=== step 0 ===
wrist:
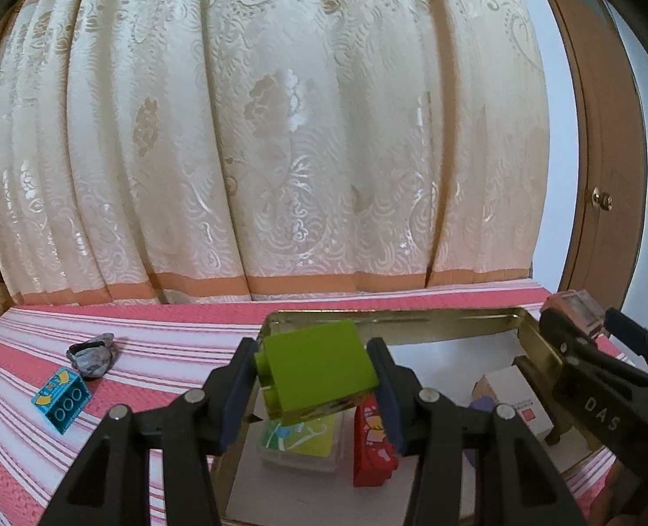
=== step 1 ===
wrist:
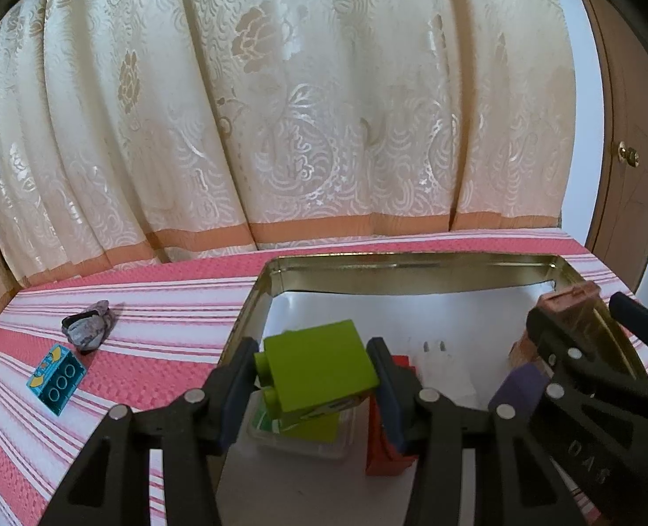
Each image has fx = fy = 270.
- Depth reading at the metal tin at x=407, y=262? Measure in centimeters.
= 22
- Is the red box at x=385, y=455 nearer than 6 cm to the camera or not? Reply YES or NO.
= NO
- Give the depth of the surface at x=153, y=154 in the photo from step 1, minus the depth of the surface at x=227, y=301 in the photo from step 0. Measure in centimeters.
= -10
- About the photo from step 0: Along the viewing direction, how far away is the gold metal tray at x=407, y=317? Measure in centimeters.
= 26
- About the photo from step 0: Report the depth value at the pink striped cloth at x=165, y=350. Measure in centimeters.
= 26
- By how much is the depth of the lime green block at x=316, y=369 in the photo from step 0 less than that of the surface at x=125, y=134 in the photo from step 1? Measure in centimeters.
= 17
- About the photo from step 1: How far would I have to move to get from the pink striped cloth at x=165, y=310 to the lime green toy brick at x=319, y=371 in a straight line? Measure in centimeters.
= 23
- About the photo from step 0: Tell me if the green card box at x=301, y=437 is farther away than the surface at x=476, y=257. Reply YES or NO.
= NO
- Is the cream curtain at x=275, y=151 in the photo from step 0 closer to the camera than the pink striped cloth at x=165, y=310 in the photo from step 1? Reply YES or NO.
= NO
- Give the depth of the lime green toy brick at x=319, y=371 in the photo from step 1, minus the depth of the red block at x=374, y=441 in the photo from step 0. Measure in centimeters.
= -4
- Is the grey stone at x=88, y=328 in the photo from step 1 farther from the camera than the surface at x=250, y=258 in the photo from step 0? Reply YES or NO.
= NO
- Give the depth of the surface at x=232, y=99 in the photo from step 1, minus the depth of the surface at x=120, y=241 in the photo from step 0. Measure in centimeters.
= -5
